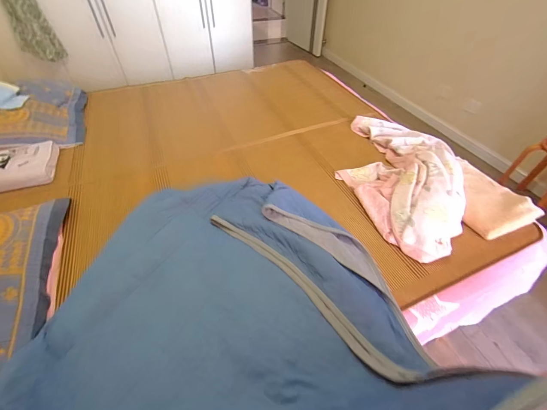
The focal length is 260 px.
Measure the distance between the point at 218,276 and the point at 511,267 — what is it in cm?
89.0

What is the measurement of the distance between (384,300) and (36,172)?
4.347ft

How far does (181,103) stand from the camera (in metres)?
1.491

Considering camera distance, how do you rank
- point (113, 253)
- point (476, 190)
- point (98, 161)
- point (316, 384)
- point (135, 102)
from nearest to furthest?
point (316, 384) < point (113, 253) < point (476, 190) < point (98, 161) < point (135, 102)

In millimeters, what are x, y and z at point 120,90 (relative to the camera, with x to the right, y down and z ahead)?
(-920, -691, 1589)

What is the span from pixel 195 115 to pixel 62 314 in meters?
1.057

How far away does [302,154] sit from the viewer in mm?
1151

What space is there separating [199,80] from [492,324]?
2.085 metres

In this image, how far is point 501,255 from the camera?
0.833 meters

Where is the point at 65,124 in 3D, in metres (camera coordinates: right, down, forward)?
(-1.009, -0.391, 1.284)

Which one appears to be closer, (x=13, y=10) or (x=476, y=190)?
(x=476, y=190)

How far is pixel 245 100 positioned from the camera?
1491 millimetres

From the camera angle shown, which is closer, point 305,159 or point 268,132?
point 305,159

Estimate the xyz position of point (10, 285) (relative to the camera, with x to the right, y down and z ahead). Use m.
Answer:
(-0.657, 0.202, 0.659)

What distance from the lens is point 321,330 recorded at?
2.158 feet

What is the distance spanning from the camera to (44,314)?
68.3 centimetres

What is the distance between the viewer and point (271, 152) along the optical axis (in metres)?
1.154

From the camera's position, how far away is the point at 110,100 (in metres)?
1.496

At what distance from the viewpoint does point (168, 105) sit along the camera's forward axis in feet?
4.806

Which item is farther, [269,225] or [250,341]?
[269,225]

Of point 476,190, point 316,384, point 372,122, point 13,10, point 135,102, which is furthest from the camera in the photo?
point 13,10

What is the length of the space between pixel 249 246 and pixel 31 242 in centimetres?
62.6

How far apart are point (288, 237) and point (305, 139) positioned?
0.551 meters
